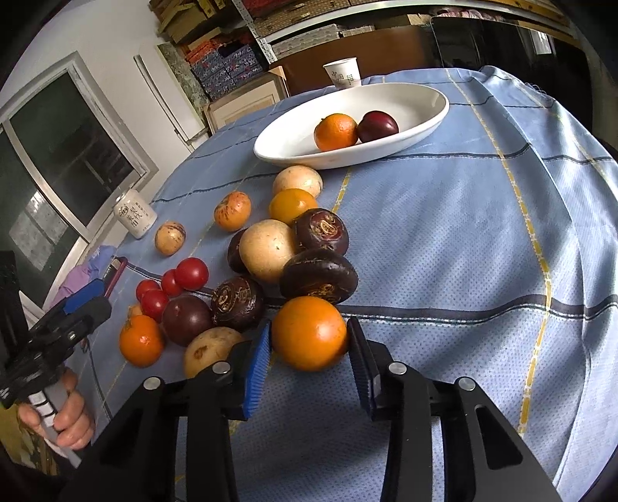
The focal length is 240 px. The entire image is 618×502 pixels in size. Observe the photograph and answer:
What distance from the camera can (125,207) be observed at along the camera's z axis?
325mm

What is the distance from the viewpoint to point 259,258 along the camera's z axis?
0.150 m

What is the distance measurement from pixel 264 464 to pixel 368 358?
0.083 m

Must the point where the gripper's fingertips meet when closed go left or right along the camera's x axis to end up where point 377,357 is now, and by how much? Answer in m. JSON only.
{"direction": "right", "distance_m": 0.025}

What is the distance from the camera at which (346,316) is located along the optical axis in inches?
5.41

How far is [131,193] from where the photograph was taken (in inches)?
13.14

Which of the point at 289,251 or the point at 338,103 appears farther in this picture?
the point at 338,103

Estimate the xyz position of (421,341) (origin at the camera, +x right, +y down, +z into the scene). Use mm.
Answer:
(58, 41, 110)

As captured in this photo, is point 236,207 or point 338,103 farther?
point 338,103

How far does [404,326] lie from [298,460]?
90mm

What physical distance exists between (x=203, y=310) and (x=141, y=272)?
225 mm

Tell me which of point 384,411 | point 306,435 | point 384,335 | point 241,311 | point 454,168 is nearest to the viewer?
point 384,411

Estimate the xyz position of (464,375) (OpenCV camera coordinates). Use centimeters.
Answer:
(7.0, 5.1, 8.3)

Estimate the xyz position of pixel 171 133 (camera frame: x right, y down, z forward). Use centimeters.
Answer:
(-92.5, -86.6, 120.6)

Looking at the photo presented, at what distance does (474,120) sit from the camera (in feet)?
0.691

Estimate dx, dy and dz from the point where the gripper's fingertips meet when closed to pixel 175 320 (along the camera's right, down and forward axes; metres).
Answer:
(-0.096, 0.004, 0.016)

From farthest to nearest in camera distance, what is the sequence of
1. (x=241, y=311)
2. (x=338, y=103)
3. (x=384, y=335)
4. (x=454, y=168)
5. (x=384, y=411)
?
(x=338, y=103) → (x=454, y=168) → (x=241, y=311) → (x=384, y=335) → (x=384, y=411)

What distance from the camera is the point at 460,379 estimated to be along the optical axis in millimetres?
66

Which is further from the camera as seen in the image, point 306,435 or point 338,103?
point 338,103

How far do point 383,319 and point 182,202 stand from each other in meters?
0.399

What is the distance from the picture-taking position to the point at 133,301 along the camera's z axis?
9.91 inches

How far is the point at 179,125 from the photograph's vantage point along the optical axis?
1235 mm

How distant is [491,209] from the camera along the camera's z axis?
0.136 metres

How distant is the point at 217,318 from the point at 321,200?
0.444 feet

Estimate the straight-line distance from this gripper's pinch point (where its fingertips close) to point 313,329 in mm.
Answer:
26

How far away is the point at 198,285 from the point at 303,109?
1.063 feet

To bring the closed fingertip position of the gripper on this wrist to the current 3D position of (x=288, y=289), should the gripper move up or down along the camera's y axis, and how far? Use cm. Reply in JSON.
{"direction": "up", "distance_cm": 2.2}
